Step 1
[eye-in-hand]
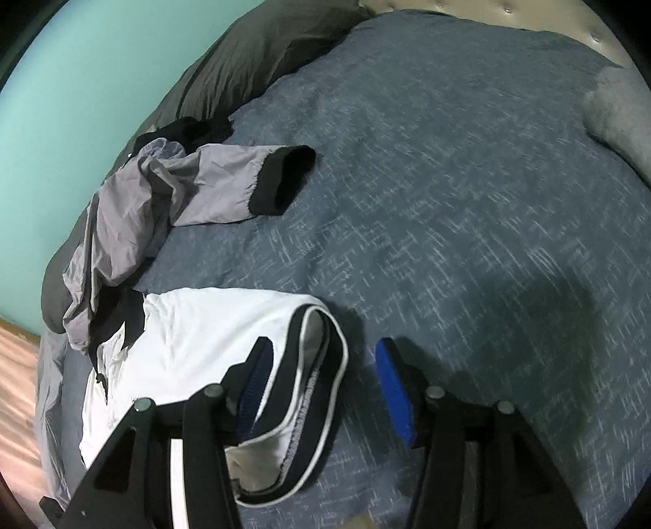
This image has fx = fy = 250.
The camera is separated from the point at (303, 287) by 6.9 inches.
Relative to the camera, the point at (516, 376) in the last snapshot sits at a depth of 3.4 inches.
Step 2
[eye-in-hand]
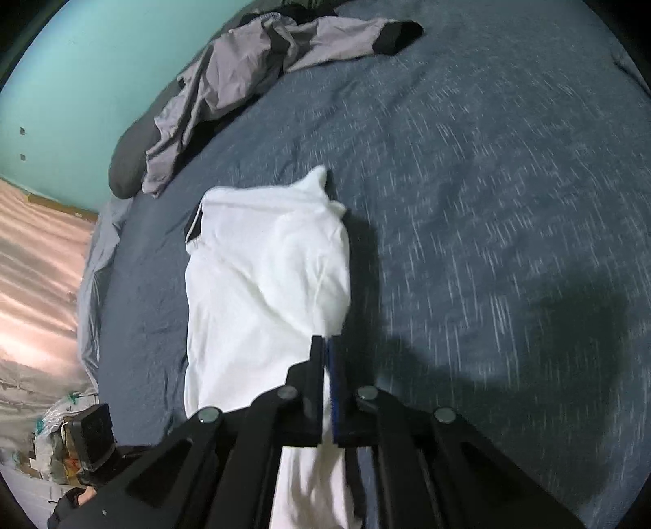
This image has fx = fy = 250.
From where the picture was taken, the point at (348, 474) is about 5.1 inches away.
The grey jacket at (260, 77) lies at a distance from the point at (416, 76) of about 13.3 inches.
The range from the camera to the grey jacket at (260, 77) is 14.2 inches.
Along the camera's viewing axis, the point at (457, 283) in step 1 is 4.8 inches out.
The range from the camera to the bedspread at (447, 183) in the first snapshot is 5.9 inches.
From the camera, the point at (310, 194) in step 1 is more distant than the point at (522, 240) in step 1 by 4.2 inches.
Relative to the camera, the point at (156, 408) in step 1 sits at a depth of 2.6 inches.
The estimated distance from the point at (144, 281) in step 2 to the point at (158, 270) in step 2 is 4.2 inches.
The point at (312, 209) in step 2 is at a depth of 7.0 inches.
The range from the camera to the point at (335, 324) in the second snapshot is 5.8 inches.
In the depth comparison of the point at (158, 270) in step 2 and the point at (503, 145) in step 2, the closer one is the point at (503, 145) in step 2.
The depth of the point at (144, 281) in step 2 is 19.2 inches.
